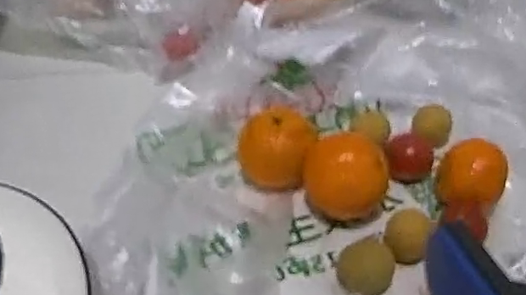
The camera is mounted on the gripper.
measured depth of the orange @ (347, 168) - 24.1 centimetres.
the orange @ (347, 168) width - 4.2 centimetres.
